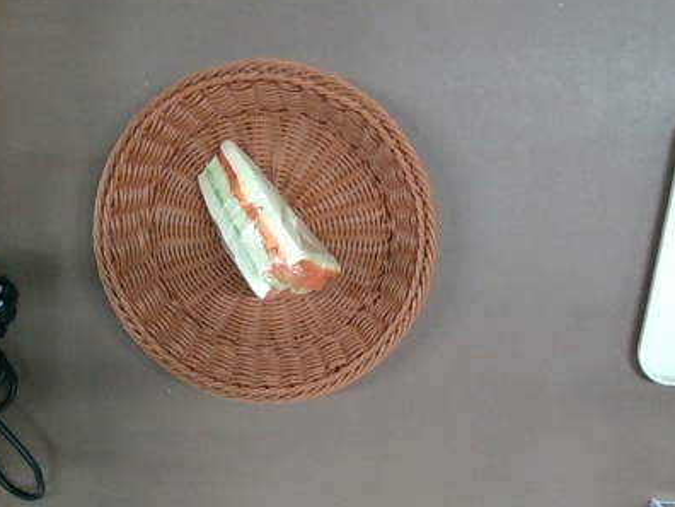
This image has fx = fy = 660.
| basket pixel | (147, 156) |
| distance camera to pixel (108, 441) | 65.5 cm |
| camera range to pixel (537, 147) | 60.7 cm |
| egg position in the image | No egg visible |
